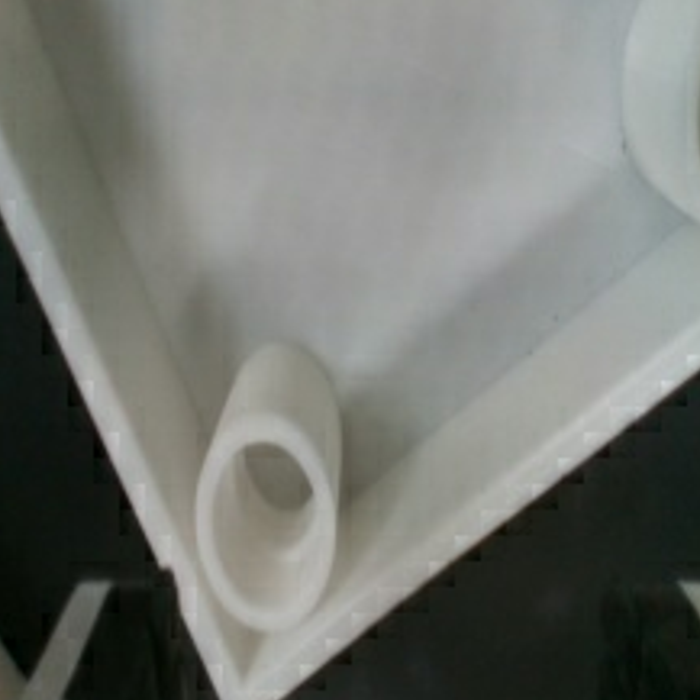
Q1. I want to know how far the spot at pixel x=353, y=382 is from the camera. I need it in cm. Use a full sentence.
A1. Along the camera's viewing axis, the spot at pixel x=353, y=382 is 14.4 centimetres out.

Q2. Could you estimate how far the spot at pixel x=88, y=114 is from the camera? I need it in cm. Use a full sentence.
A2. The camera is separated from the spot at pixel x=88, y=114 by 13.2 centimetres.

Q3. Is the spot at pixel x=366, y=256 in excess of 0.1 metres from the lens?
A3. Yes

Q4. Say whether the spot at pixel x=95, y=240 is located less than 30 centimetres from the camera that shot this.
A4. Yes

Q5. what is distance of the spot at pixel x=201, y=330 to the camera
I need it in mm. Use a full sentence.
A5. From where the picture was taken, the spot at pixel x=201, y=330 is about 142 millimetres away.

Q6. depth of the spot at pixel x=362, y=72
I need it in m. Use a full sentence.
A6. The range from the camera to the spot at pixel x=362, y=72 is 0.127 metres.

